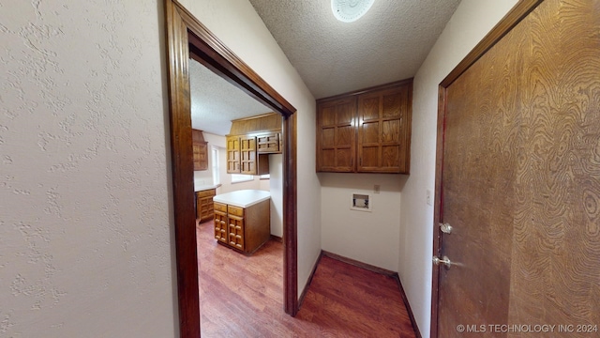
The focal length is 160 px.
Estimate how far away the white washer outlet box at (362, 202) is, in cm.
208.7
